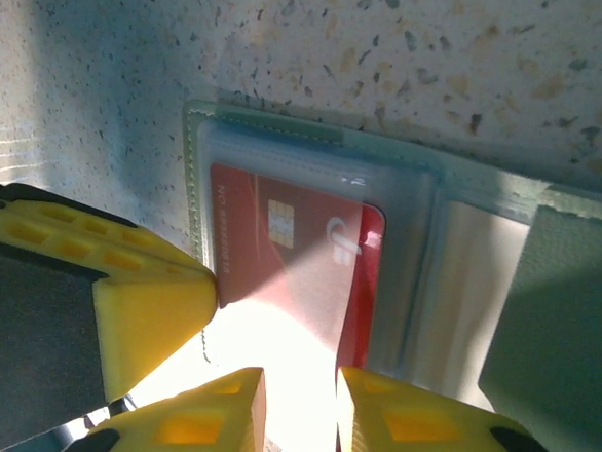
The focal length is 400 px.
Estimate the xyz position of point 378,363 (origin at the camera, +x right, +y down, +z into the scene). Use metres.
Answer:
(0.018, 0.031, 0.090)

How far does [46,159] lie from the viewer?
257 millimetres

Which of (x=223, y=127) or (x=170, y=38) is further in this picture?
(x=170, y=38)

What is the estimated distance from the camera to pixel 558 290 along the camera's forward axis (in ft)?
0.22

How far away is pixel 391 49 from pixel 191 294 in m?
0.08

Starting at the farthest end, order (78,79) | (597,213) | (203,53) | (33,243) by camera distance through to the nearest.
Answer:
(78,79), (203,53), (33,243), (597,213)

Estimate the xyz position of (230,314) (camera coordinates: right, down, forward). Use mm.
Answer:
(-22, 28, 124)

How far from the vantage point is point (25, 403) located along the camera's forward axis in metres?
0.10

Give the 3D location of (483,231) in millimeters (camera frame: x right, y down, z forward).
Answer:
(34, 1, 75)

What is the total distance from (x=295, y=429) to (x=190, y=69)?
0.377 feet

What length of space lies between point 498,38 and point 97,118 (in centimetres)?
17.5

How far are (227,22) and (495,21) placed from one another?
0.232 ft

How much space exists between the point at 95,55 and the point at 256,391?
160mm

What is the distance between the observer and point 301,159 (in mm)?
90

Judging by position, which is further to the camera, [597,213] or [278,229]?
[278,229]

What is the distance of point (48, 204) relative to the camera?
0.401 ft

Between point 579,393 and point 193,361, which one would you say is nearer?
point 579,393

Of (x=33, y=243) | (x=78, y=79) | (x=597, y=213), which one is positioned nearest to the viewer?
(x=597, y=213)

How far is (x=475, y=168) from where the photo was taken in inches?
2.88

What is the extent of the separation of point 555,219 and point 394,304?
34 millimetres

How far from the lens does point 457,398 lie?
3.36 inches

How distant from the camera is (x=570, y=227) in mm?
64

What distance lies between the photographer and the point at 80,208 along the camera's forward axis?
0.423 feet
